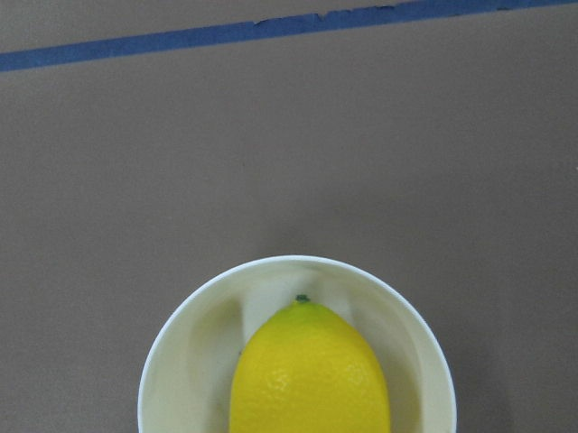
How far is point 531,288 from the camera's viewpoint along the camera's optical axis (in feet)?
0.65

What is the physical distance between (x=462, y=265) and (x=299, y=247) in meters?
0.08

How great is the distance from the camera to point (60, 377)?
0.696ft

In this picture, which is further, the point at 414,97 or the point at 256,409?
the point at 414,97

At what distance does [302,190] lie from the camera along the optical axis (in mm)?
205

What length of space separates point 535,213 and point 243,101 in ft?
0.49

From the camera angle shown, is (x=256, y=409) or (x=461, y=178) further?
(x=461, y=178)

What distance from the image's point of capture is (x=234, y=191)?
0.21 metres

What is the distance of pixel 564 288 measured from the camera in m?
0.20

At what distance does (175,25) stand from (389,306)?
6.73 inches

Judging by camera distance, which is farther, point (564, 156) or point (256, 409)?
point (564, 156)

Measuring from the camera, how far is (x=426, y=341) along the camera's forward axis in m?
0.17

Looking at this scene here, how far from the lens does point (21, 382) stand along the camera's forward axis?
0.700 feet

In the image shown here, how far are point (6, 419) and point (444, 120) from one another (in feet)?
0.87

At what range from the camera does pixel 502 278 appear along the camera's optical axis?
0.20 metres

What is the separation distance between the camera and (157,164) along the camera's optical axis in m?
0.21

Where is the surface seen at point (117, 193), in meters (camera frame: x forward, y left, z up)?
(0.212, 0.086, 0.013)

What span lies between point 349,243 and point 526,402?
11.1 cm

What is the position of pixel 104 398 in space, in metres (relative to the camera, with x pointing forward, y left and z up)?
(0.210, 0.093, -0.090)

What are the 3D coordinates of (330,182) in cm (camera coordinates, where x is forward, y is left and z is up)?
(20.4, -2.0, 1.8)

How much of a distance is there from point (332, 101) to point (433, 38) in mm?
57
